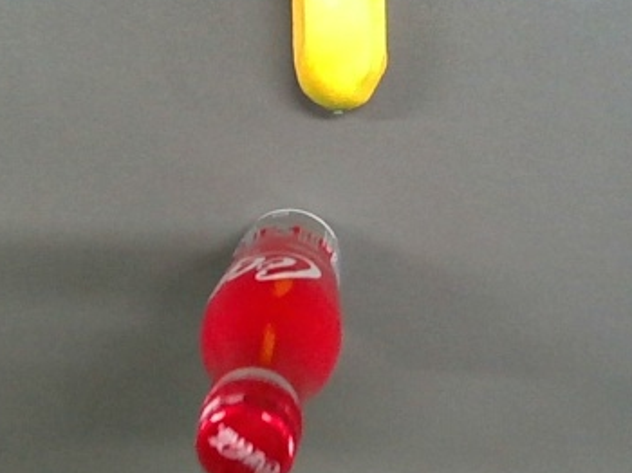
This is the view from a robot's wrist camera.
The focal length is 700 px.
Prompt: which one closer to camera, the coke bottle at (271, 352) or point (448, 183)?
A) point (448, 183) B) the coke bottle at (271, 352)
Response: B

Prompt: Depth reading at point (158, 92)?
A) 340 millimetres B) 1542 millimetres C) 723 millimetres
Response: A

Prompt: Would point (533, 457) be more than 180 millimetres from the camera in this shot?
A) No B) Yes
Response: B

